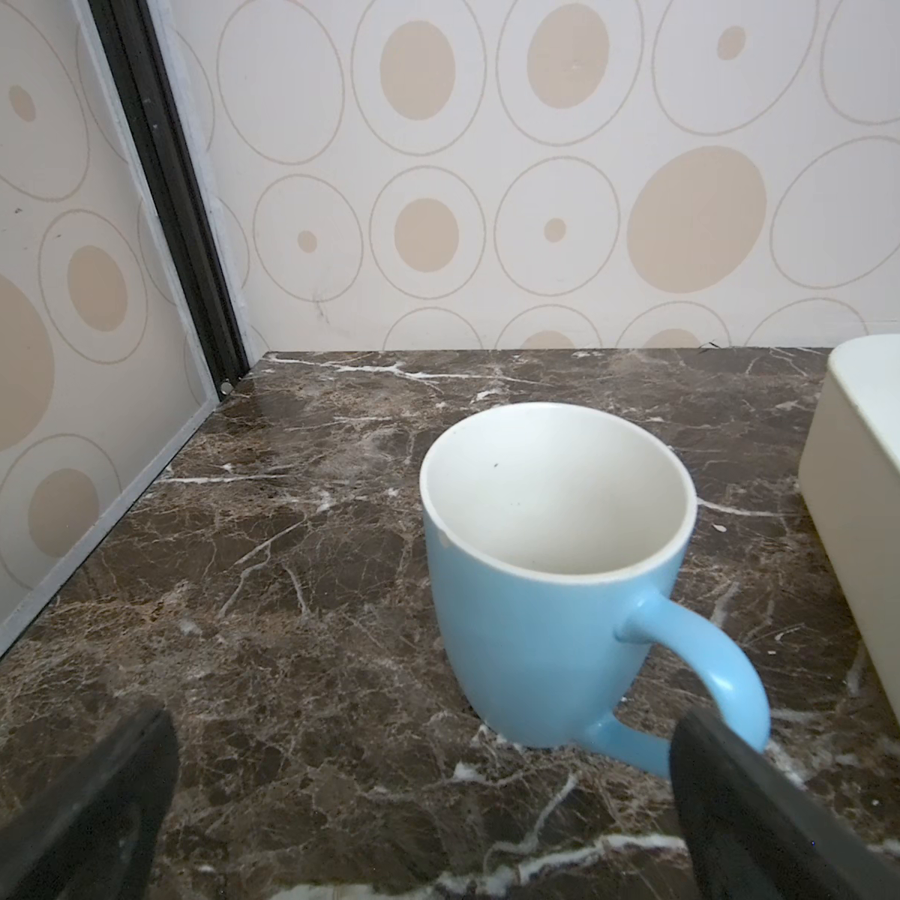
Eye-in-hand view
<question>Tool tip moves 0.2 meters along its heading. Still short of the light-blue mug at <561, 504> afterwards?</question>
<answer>no</answer>
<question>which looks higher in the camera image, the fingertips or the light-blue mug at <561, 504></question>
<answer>The light-blue mug at <561, 504> is higher in the camera image.</answer>
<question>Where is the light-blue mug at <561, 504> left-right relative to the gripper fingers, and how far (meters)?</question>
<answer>Close to 0.058 meters to the right.</answer>
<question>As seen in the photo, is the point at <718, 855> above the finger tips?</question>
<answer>No.</answer>
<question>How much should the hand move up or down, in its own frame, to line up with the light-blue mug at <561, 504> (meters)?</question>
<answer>It's 0.022 meters down.</answer>
